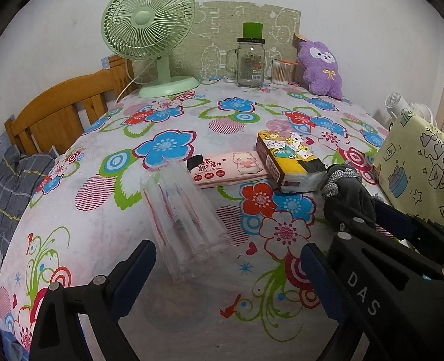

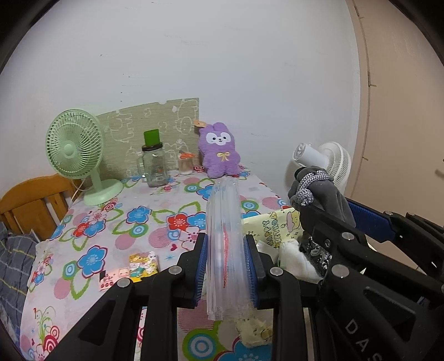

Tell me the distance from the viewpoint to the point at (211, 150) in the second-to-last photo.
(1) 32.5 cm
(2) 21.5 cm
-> 2
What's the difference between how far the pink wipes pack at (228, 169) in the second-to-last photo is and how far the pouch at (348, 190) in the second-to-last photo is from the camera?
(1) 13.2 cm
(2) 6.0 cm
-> 2
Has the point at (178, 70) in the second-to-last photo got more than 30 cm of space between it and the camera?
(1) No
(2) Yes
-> 2
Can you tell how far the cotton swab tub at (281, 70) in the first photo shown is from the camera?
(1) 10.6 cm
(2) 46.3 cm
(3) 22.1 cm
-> 2
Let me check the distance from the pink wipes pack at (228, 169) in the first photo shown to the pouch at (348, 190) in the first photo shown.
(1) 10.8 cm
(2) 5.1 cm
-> 1
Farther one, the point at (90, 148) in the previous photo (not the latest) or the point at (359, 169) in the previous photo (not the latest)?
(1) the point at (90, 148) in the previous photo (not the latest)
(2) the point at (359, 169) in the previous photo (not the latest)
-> 1
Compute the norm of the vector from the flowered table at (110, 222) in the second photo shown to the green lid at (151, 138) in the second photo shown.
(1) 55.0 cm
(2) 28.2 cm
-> 2
